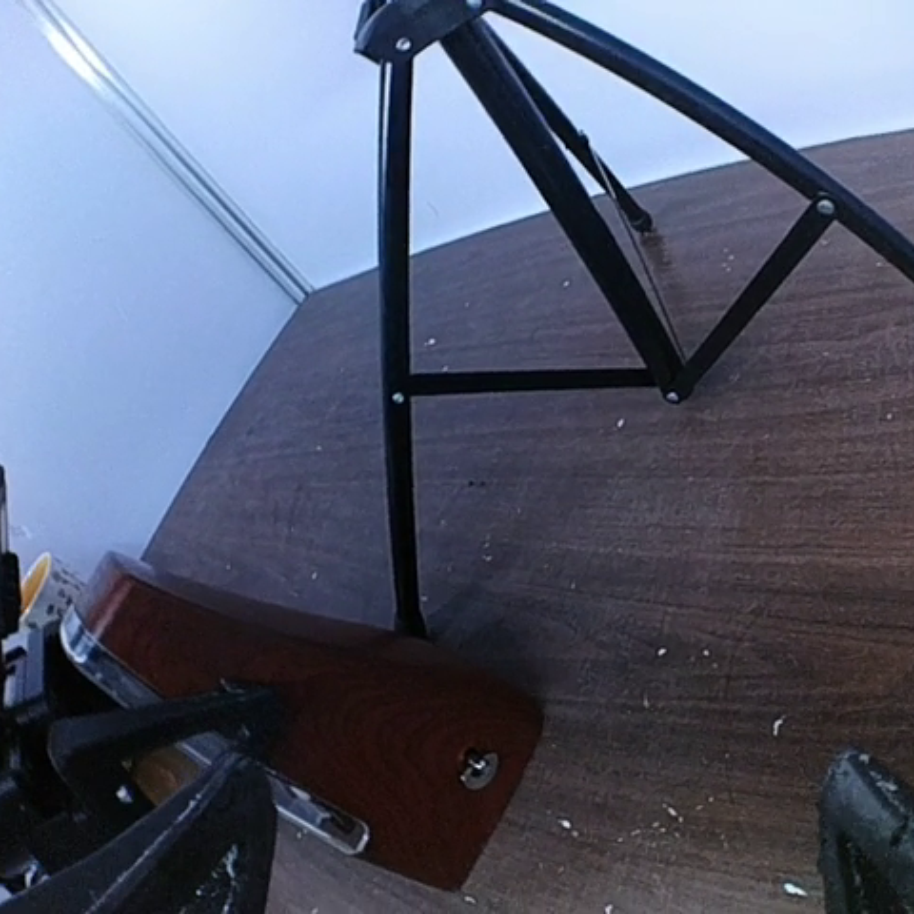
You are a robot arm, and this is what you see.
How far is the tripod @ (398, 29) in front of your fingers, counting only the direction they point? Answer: The tripod @ (398, 29) lies ahead of the gripper tips, along the gripper axis, by 18.3 cm.
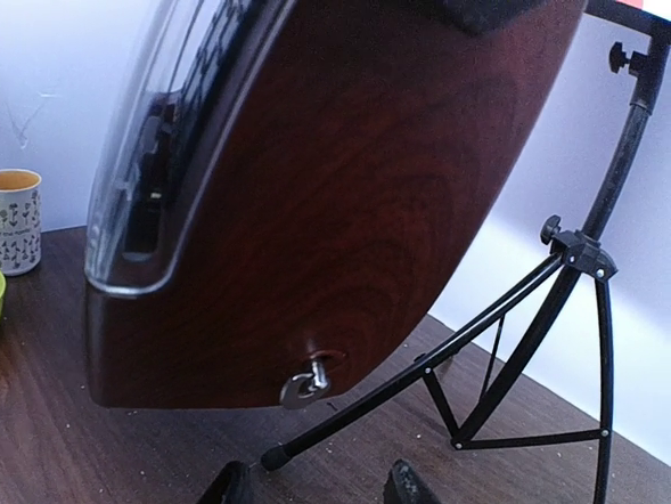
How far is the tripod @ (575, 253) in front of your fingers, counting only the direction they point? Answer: The tripod @ (575, 253) lies ahead of the gripper tips, along the gripper axis, by 18.2 cm.
